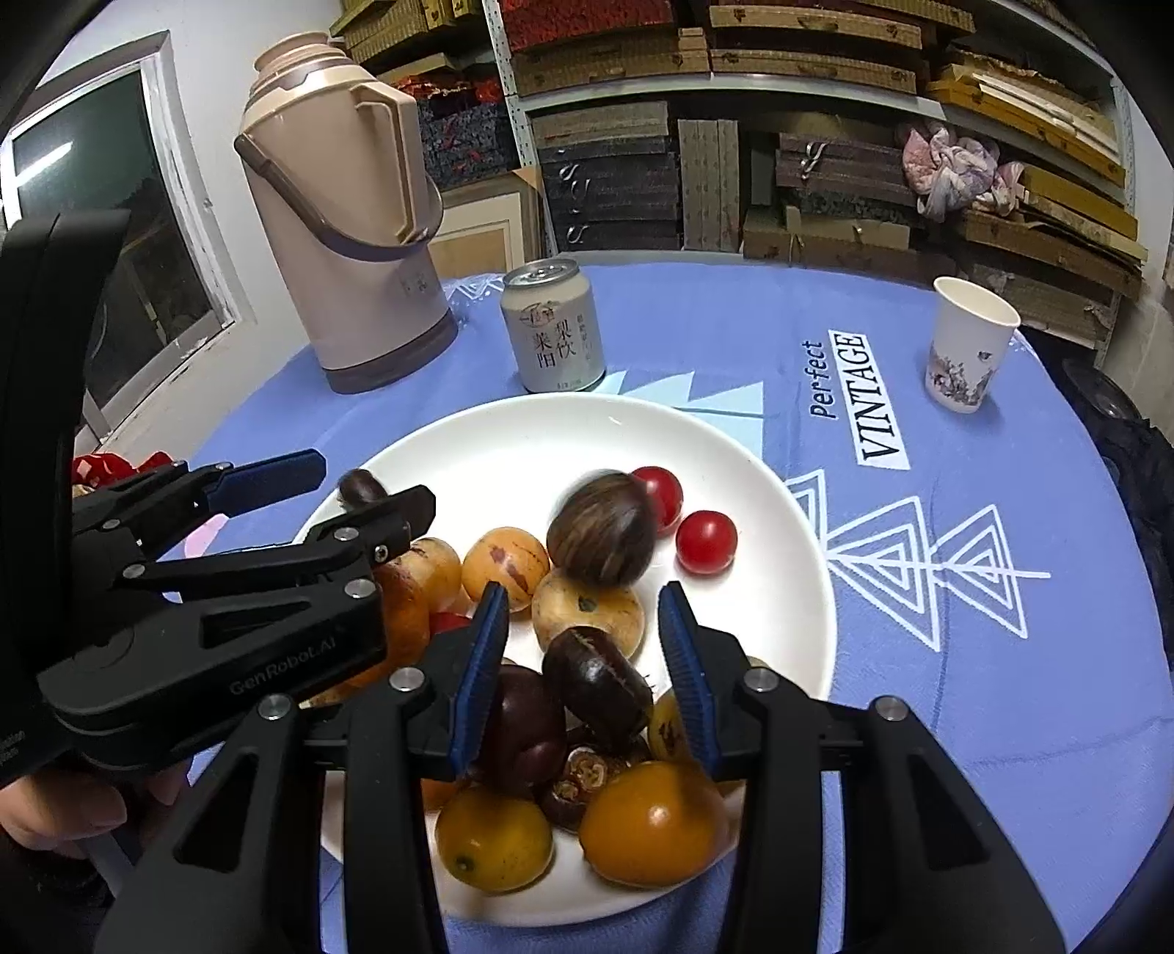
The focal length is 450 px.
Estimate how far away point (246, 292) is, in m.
0.995
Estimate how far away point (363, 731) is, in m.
0.059
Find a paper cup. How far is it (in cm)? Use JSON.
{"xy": [952, 369], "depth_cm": 22.9}
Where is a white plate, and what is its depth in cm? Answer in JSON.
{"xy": [499, 465], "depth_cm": 25.8}
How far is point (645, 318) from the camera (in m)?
0.390
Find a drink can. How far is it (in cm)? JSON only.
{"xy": [548, 303], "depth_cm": 27.3}
